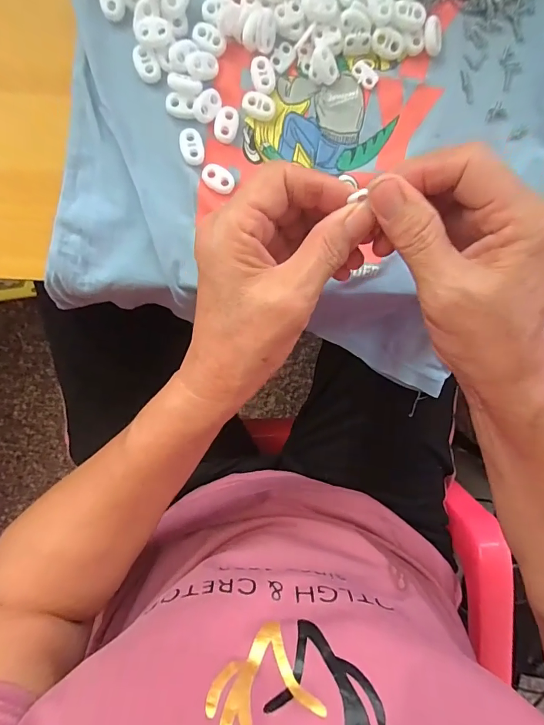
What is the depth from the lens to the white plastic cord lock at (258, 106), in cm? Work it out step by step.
Edges: (241, 106), (275, 106)
Real size parallel to the image plane ≈ 2.3 cm
Size in the image = 275 - 241 = 34 px
Focal length ≈ 400 px
Distance from the camera = focal length * real size / size in the image = 400 * 2.3 / 34 = 27.1 cm
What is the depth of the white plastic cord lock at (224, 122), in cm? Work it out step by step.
Edges: (230, 106), (221, 143)
Real size parallel to the image plane ≈ 2.5 cm
Size in the image = sqrt((230 - 221)^2 + (143 - 106)^2) = 38 px
Distance from the camera = focal length * real size / size in the image = 400 * 2.5 / 38 = 26.3 cm
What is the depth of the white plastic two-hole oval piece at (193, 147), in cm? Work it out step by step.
Edges: (187, 128), (196, 166)
Real size parallel to the image plane ≈ 2.6 cm
Size in the image = sqrt((196 - 187)^2 + (166 - 128)^2) = 39 px
Distance from the camera = focal length * real size / size in the image = 400 * 2.6 / 39 = 26.7 cm
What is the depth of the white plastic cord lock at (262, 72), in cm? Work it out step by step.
Edges: (260, 55), (266, 94)
Real size parallel to the image plane ≈ 2.6 cm
Size in the image = sqrt((266 - 260)^2 + (94 - 55)^2) = 39 px
Distance from the camera = focal length * real size / size in the image = 400 * 2.6 / 39 = 26.7 cm
